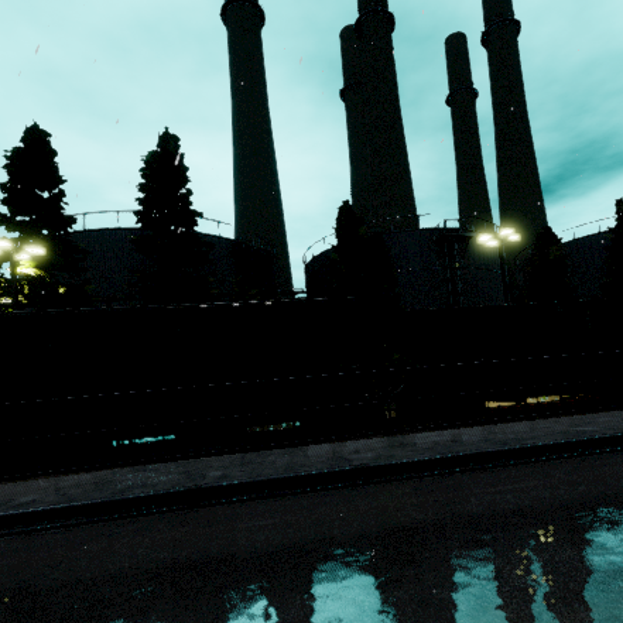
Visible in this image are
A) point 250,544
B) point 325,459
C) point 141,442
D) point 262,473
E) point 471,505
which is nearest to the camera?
point 250,544

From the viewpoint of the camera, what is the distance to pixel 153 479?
9.81 meters

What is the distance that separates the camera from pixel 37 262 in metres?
23.4

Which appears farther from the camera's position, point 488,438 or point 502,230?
point 502,230

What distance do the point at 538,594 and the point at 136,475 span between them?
393 inches

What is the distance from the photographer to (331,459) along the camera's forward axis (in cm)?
978

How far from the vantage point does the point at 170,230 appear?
2710 centimetres

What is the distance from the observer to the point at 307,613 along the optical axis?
3240 millimetres

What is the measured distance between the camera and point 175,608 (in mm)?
3670

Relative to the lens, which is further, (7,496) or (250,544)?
(7,496)

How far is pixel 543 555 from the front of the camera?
3716mm

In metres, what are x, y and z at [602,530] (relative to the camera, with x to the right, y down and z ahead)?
(3.04, 2.28, 4.15)

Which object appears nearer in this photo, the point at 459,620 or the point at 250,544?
the point at 459,620

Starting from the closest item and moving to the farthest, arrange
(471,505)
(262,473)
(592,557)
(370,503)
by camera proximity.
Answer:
(592,557) → (471,505) → (370,503) → (262,473)

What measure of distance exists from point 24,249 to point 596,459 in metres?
24.6

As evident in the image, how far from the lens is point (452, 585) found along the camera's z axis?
3373 mm

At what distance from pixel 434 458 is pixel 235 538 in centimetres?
444

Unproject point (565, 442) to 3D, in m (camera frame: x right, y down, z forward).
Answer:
(5.32, 2.76, 8.63)

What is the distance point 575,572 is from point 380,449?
24.4 feet

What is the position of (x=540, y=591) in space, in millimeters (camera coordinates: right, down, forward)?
(1767, 2164, 3070)

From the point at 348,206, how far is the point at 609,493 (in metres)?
27.2

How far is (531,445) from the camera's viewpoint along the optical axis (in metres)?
8.58

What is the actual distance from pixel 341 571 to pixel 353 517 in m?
1.85
